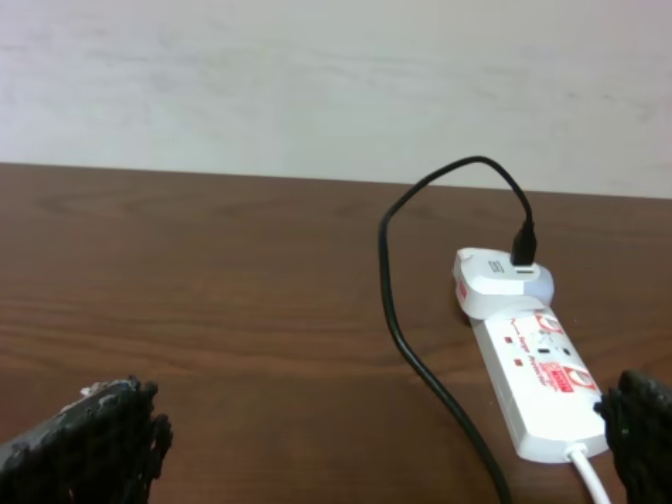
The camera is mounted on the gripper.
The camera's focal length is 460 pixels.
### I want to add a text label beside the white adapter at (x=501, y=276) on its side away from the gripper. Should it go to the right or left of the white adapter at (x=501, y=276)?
Right.

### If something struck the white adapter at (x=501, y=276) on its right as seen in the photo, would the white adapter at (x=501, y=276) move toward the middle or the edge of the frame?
The middle.

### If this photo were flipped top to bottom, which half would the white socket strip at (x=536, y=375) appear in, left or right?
Right.

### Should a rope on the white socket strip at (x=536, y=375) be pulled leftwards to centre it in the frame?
Yes.

